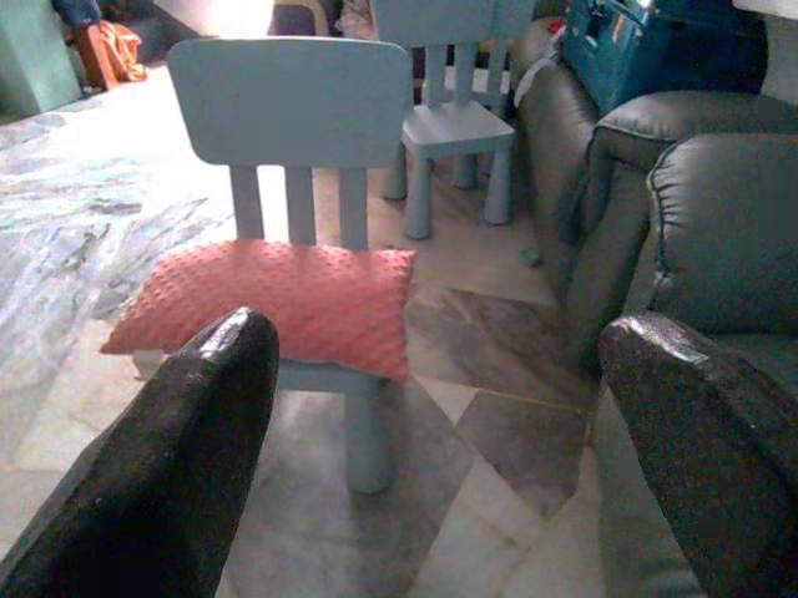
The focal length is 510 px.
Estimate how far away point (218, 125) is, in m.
0.81
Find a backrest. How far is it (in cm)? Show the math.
Location: (301, 105)
Opposite edges: (187, 127), (395, 148)
Size in the image = √((395 − 187)² + (148 − 127)²) = 209 px
Actual size ≈ 33.5 cm
Distance = focal length × actual size ÷ size in the image = 510 × 33.5 ÷ 209 = 81.7 cm
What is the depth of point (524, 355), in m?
1.14
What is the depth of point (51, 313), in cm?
126.7
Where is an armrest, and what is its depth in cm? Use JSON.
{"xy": [711, 422], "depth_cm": 7.0}
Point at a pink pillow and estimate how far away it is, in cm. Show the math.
Location: (333, 299)
Opposite edges: (137, 297), (403, 315)
Size in the image = √((403 − 137)² + (315 − 297)²) = 267 px
Actual size ≈ 39.7 cm
Distance = focal length × actual size ÷ size in the image = 510 × 39.7 ÷ 267 = 75.8 cm
